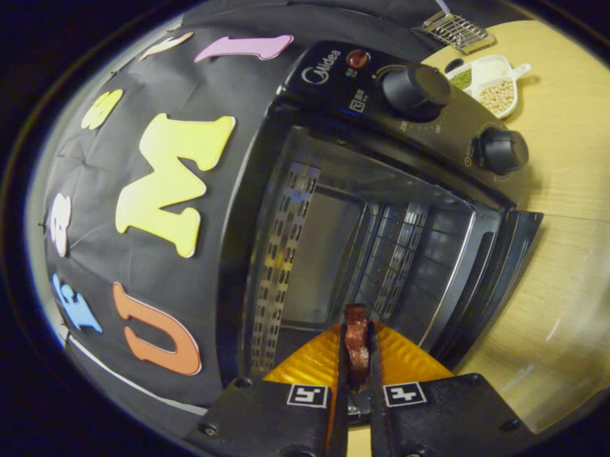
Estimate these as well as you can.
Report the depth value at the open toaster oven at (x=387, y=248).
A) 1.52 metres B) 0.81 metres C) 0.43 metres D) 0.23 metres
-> D) 0.23 metres
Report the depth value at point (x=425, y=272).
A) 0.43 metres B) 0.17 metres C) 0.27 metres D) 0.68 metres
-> B) 0.17 metres
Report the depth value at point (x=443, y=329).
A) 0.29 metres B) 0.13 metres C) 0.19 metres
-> B) 0.13 metres
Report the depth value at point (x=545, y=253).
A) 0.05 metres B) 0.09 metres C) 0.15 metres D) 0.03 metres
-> B) 0.09 metres
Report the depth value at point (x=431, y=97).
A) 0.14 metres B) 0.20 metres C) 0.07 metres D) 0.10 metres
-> C) 0.07 metres
